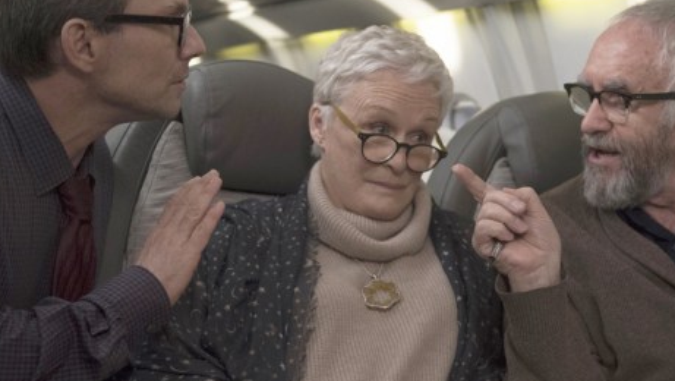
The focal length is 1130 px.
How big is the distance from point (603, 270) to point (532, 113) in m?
0.61

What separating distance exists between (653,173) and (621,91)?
21 centimetres

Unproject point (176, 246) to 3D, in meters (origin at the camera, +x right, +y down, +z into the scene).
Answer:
(-0.30, 0.11, 2.15)

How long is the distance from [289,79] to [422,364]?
32.2 inches

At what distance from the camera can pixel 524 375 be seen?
7.71ft

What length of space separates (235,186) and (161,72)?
0.49 meters

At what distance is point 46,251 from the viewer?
2.21 metres

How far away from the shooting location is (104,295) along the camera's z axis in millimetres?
2026

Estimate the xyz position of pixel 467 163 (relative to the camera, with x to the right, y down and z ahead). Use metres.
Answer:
(0.34, -0.07, 2.93)

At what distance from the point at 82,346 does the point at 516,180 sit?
1.39m

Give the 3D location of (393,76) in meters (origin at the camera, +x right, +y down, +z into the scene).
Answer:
(0.12, -0.25, 2.50)

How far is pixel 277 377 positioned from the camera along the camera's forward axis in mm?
2294

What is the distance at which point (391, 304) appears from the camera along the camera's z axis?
241 centimetres

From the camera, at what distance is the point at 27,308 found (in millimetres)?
2192

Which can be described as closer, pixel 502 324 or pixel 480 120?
pixel 502 324

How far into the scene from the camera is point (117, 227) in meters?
2.51

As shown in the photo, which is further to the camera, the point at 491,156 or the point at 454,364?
the point at 491,156

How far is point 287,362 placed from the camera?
7.62 feet

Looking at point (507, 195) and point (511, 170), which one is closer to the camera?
point (507, 195)

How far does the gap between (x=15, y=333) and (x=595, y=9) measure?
2.84 metres

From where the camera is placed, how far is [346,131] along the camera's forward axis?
2.50 metres
